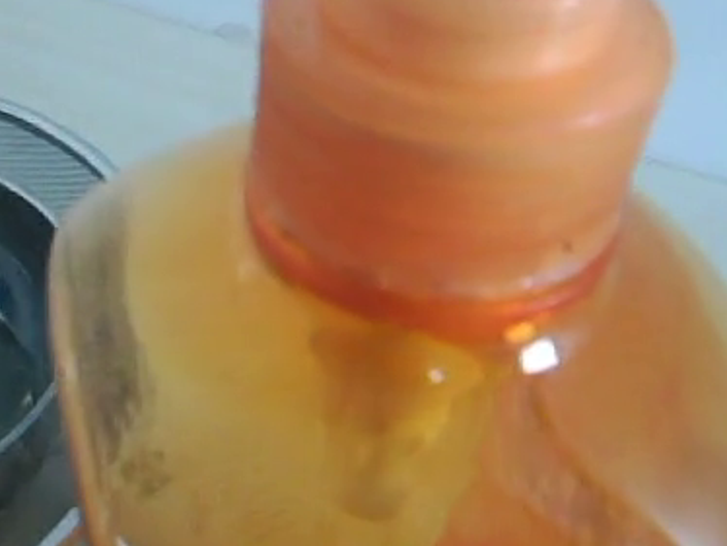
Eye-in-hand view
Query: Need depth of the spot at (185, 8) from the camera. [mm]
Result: About 514 mm
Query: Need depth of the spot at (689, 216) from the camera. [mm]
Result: About 437 mm
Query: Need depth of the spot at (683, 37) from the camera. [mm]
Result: About 419 mm
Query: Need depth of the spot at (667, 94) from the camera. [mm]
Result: About 438 mm
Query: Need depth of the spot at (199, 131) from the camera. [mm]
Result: About 449 mm
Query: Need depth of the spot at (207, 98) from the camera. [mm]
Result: About 470 mm
